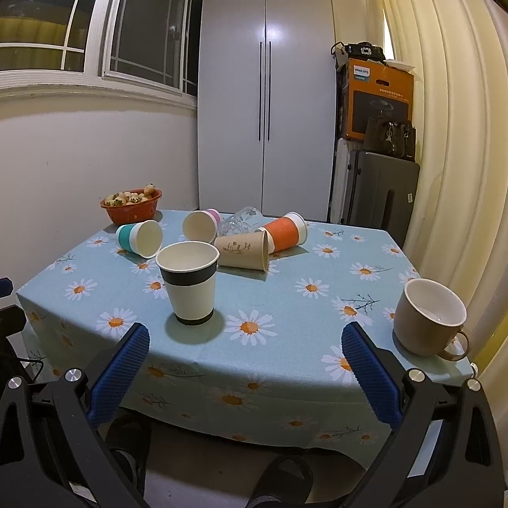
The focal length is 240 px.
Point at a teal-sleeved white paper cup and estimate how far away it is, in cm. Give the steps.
Location: (140, 239)
Opposite edges: (136, 222), (144, 258)
Apparent span = √((144 - 136)² + (258 - 222)²) = 37 px
True span ≈ 7.0 cm
Distance from the camera = focal length × true span / apparent span = 240 × 7.0 / 37 = 45.4 cm
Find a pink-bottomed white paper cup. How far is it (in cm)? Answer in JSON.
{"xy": [202, 226], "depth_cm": 49.8}
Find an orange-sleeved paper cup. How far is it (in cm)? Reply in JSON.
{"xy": [284, 234], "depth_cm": 45.9}
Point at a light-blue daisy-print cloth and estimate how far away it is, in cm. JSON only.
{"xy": [286, 336], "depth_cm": 28.7}
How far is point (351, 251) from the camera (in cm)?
49.6
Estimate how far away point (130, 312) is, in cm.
31.7
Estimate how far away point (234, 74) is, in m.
1.361
